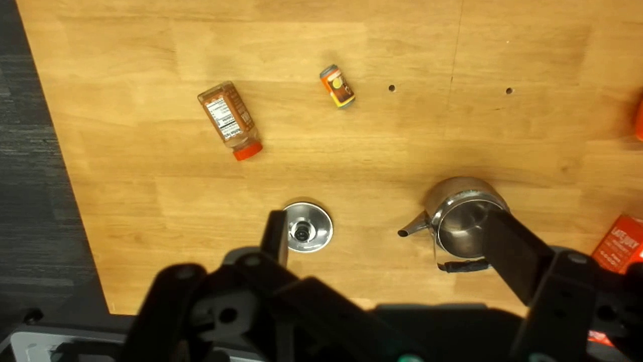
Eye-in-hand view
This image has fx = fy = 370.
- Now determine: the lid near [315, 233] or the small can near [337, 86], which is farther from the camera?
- The lid is the farther one.
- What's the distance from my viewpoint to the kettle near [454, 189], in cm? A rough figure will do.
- The kettle near [454, 189] sits about 52 centimeters away.
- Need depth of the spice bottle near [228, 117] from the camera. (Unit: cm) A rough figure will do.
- 51 centimeters or so.
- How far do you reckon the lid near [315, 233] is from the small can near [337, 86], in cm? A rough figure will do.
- Approximately 24 centimeters.
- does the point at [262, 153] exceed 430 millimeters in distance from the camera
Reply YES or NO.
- YES
